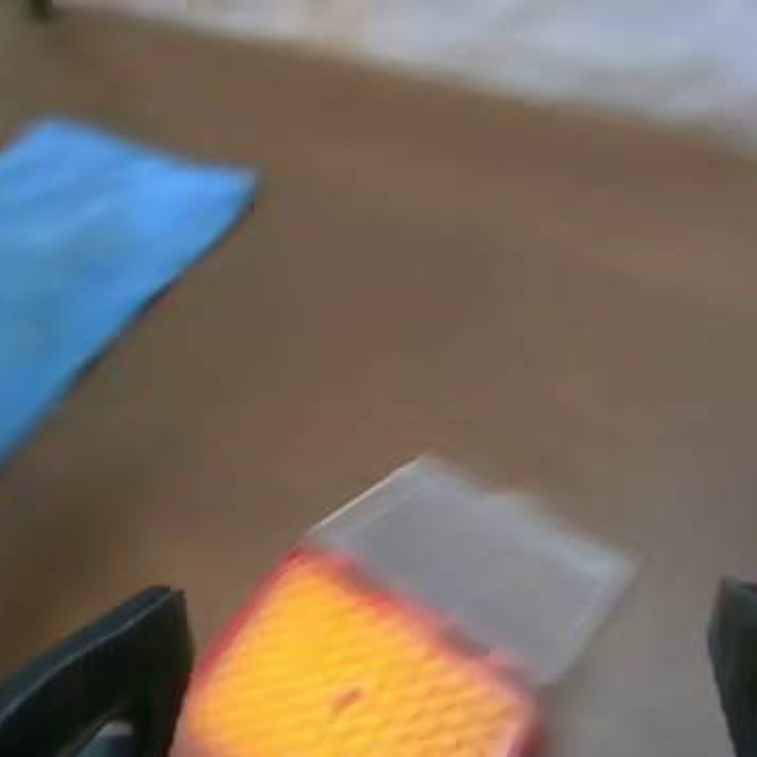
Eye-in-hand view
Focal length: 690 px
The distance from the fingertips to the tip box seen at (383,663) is 0.191m.
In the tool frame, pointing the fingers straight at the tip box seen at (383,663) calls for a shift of 0.029m to the left and 0.151m down.
